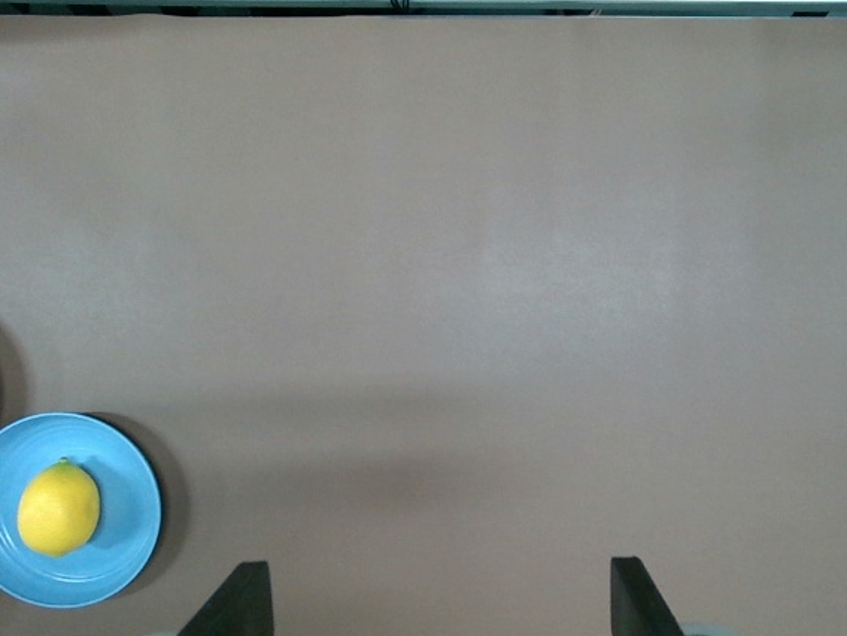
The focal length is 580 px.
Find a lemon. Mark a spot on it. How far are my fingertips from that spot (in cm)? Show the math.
Where the fingertips would meet: pixel (442, 566), depth ≈ 16.4 cm
Lemon: pixel (58, 508), depth ≈ 53.6 cm
Forward = object depth − fingertip depth = 53.6 − 16.4 = 37.2 cm
Right of the fingertips ≈ -38.5 cm
Down from the fingertips ≈ 8.3 cm
Straight-line distance = √(forward² + right² + down²) = √(37.2² + (-38.5)² + 8.3²) = 54.2 cm
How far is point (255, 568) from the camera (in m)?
0.143
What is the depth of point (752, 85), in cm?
58.2
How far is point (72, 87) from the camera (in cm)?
58.3
